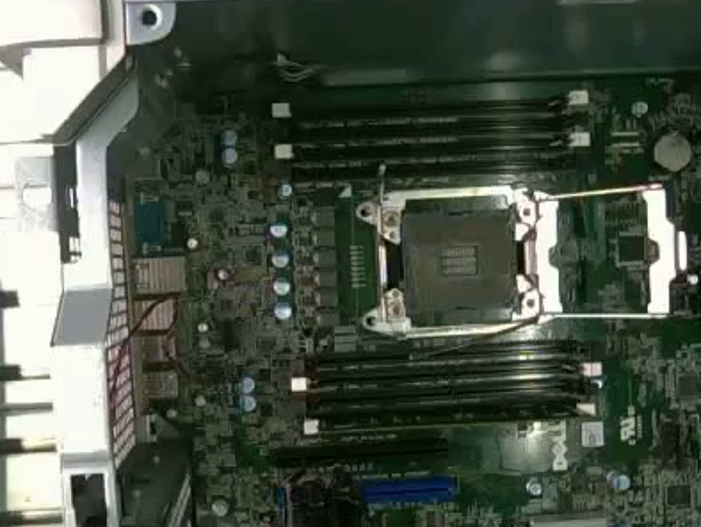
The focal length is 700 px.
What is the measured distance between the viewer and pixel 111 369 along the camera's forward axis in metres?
0.212

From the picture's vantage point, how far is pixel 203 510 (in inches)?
13.88

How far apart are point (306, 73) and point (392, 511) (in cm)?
22.4

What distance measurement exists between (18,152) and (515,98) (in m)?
0.261

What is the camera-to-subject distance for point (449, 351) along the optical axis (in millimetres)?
365

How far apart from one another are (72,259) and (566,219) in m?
0.253

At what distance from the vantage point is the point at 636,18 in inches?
10.80

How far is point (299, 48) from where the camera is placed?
11.21 inches

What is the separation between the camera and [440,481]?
0.364 meters

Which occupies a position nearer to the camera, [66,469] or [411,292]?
[66,469]

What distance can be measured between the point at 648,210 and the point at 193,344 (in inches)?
8.86

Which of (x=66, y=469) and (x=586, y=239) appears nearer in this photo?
(x=66, y=469)

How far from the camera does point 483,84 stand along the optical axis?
0.365 meters

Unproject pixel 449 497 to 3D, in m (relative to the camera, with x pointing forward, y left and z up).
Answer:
(0.364, -0.051, -0.122)

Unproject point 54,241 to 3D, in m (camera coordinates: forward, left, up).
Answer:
(0.216, 0.094, 0.007)

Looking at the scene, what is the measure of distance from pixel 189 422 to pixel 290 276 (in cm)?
9.1

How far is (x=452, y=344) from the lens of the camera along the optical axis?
0.365m

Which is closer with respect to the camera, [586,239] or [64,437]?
[64,437]

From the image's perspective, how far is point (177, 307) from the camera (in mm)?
335

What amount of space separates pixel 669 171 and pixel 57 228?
306 millimetres

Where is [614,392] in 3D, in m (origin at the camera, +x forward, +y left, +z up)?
(0.376, -0.138, -0.068)
